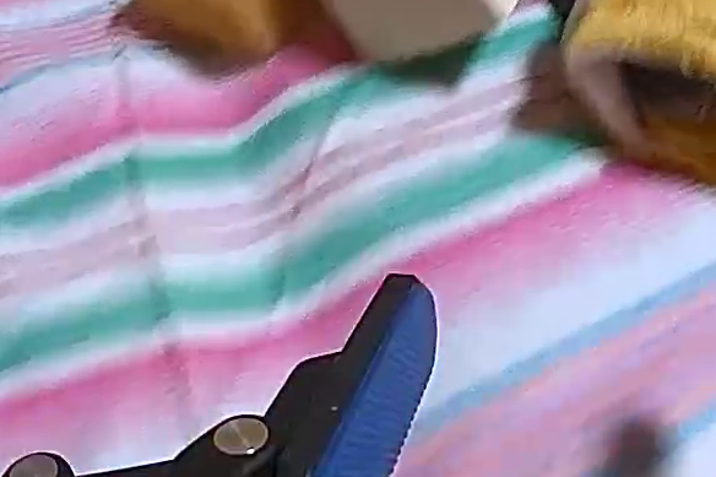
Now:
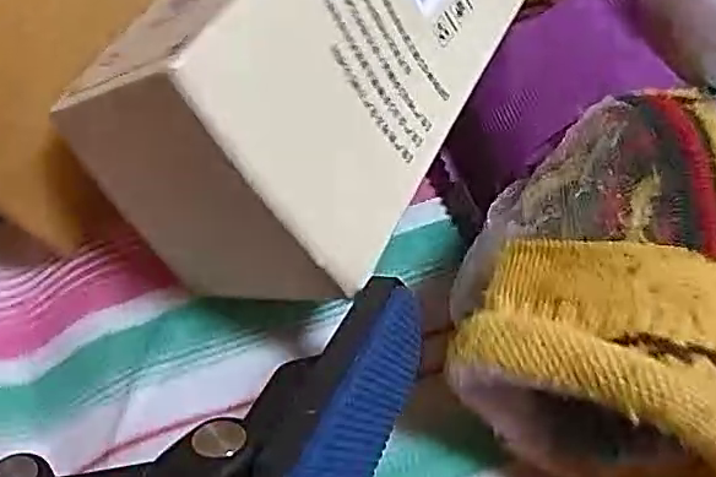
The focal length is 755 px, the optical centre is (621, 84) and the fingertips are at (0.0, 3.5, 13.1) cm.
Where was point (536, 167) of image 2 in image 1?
out of view
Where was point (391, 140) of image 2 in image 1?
out of view
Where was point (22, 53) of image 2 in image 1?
out of view
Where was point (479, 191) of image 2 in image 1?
out of view
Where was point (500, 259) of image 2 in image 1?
out of view
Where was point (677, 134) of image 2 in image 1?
out of view
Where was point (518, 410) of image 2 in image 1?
[610, 84]
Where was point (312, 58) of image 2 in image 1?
out of view
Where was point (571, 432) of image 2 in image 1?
[645, 106]
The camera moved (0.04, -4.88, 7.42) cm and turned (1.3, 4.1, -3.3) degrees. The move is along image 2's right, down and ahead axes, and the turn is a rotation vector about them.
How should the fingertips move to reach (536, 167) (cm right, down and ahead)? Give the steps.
In image 1: out of view, so can't triangulate
Depth ≈ 13.2 cm
Right of the camera = (x - centre x) × depth / focal length = (536 - 621) × 13.2 / 755 = -1.5 cm
Down from the camera = (y - centre y) × depth / focal length = (167 - 84) × 13.2 / 755 = 1.5 cm
From the fingertips = (right, down, depth) - fingertips = (-1.5, 1.5, 13.2) - (0.0, 3.5, 13.1) = (-1.5, -2.0, 0.1) cm
Between the fingers? no
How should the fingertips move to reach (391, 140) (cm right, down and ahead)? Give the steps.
In image 1: out of view, so can't triangulate
Depth ≈ 13.0 cm
Right of the camera = (x - centre x) × depth / focal length = (391 - 621) × 13.0 / 755 = -4.0 cm
Down from the camera = (y - centre y) × depth / focal length = (140 - 84) × 13.0 / 755 = 1.0 cm
From the fingertips = (right, down, depth) - fingertips = (-4.0, 1.0, 13.0) - (0.0, 3.5, 13.1) = (-4.0, -2.5, -0.1) cm
Between the fingers? no
